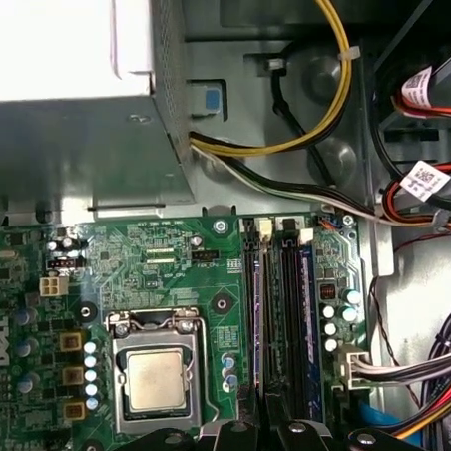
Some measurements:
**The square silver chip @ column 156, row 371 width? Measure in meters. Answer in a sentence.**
The square silver chip @ column 156, row 371 is roughly 0.031m across.

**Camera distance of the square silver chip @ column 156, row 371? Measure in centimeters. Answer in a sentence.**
The distance between the lens and the square silver chip @ column 156, row 371 is 21.2cm.

